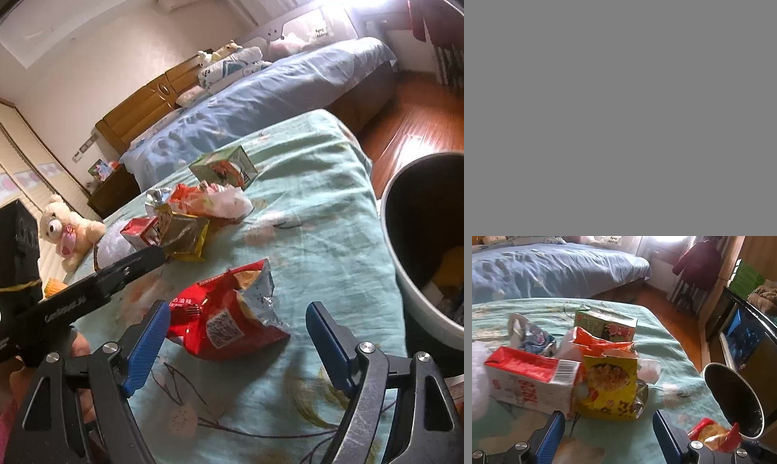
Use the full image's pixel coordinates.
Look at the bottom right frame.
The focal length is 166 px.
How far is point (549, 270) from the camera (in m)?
0.46
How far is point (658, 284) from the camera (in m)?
2.27
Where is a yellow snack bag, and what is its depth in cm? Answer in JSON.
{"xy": [610, 388], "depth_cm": 13.6}
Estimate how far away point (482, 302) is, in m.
0.29
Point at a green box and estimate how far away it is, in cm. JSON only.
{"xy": [604, 324], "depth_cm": 21.6}
